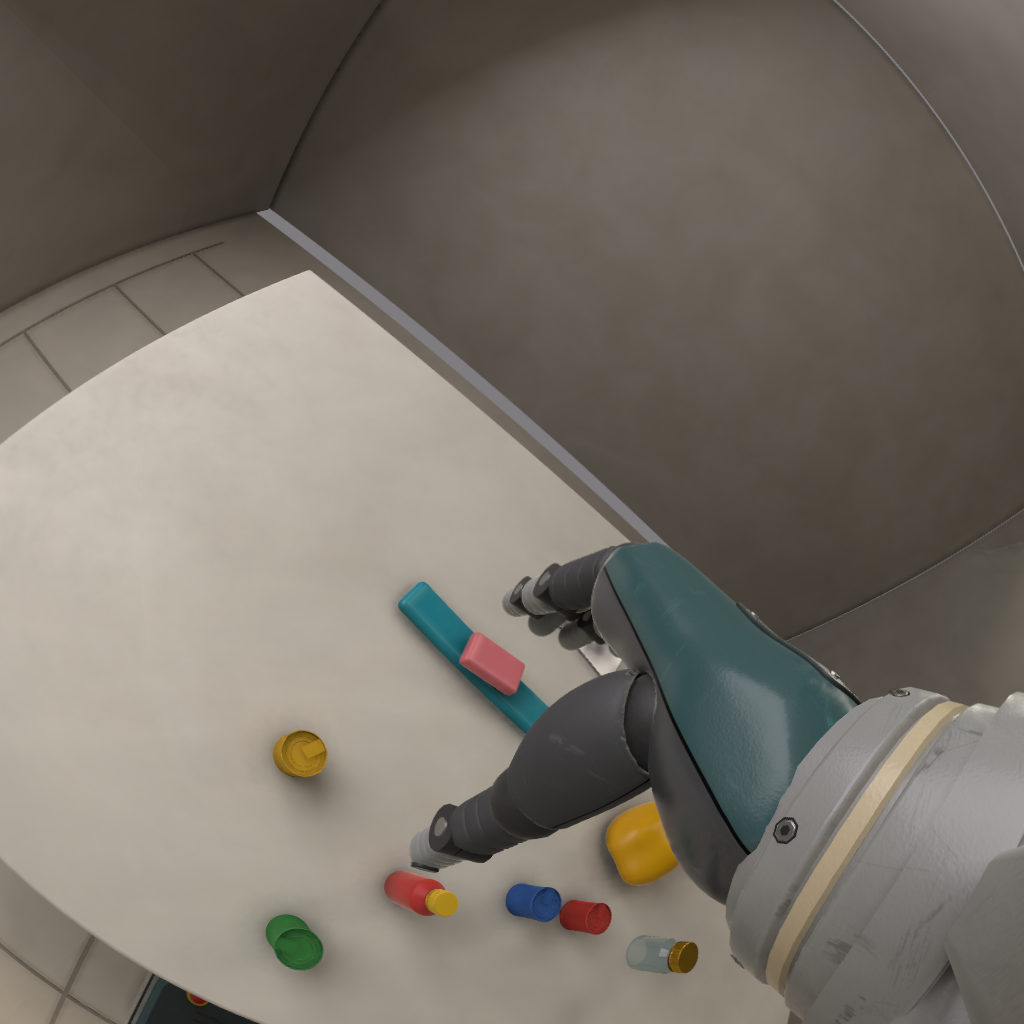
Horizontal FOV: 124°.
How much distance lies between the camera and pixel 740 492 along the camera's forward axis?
237.9cm

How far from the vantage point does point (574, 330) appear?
213.8 cm

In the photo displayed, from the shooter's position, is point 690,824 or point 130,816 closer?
point 690,824

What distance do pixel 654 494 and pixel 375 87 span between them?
8.596ft

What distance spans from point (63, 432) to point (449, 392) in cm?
69.6

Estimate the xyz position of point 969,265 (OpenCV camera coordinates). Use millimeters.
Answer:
(2056, -1108, 1203)

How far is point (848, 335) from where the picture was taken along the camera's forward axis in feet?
5.501

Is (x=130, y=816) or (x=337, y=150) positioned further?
(x=337, y=150)

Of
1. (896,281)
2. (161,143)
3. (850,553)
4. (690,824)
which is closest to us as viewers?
(690,824)

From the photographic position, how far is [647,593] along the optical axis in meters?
0.111

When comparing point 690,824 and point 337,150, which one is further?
point 337,150

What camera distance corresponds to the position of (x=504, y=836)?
0.108 meters

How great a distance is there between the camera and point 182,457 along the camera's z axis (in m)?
0.518

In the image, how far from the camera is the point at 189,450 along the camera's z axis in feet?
1.735

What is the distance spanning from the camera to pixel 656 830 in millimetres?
576

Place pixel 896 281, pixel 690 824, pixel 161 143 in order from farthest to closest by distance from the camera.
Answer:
pixel 896 281
pixel 161 143
pixel 690 824

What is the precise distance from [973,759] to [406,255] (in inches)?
100.23

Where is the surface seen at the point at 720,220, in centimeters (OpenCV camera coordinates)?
(87.5, -122.4, 159.8)

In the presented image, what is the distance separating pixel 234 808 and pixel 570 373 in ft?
7.352

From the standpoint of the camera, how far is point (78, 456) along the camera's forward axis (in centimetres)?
41.7

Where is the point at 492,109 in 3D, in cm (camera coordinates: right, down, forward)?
(-8.5, -175.9, 155.0)

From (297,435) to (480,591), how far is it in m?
0.367

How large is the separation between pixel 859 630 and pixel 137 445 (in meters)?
3.445
